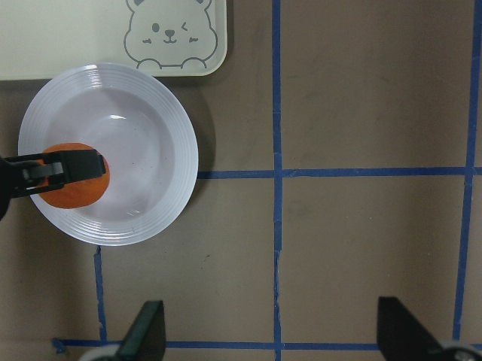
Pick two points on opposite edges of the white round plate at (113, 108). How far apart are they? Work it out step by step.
Actual size ≈ 22.0 cm
Edges: (84, 66), (135, 242)
Size in pixels = √((135 − 84)² + (242 − 66)²) = 183 px
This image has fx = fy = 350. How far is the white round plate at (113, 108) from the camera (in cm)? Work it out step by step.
Depth = focal length × actual size ÷ size in pixels = 350 × 22.0 ÷ 183 = 42.1 cm
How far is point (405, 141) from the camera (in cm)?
43.3
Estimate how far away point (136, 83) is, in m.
0.41
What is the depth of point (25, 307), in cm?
49.0
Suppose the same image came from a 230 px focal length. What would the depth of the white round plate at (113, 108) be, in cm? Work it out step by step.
Depth = focal length × actual size ÷ size in pixels = 230 × 22.0 ÷ 183 = 27.7 cm
